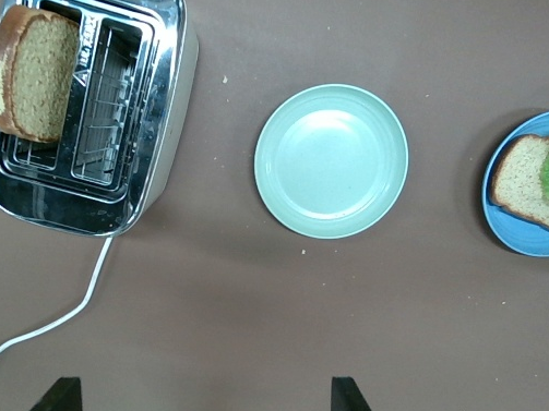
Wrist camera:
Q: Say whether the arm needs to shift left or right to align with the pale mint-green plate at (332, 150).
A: right
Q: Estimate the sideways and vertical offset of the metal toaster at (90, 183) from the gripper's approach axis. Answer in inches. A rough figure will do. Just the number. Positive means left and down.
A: 5, -3
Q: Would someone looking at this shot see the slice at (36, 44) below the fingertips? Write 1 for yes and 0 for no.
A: 0
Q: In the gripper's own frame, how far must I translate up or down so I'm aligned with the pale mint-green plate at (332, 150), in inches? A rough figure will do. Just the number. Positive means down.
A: -5
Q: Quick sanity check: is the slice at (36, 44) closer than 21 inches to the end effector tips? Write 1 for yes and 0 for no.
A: 1
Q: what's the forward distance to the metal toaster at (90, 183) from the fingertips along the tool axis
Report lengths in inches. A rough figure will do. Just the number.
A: 9
